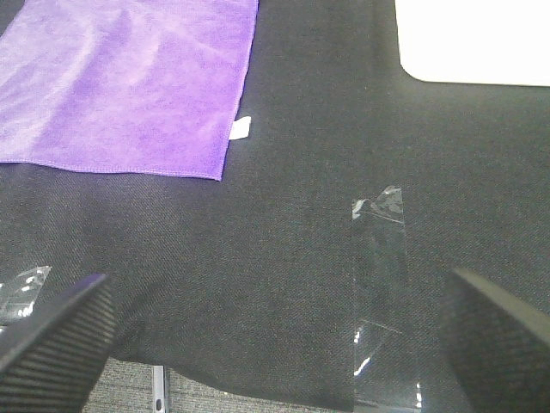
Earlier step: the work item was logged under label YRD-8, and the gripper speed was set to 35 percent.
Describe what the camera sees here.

A purple cloth lies on a dark fabric-covered surface, with part of a white flat object at the upper right. Strips of clear tape are stuck to the dark fabric, and blurry ridged gripper fingers show at the lower left and right edges.

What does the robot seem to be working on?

Probably handling or folding a cloth

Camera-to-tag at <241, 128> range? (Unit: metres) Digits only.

0.436

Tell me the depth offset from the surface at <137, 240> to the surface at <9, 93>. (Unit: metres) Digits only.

0.109

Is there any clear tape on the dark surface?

Yes, there are pieces of clear tape on it.

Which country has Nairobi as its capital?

Nairobi is the capital of Kenya.

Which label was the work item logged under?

YRD-8

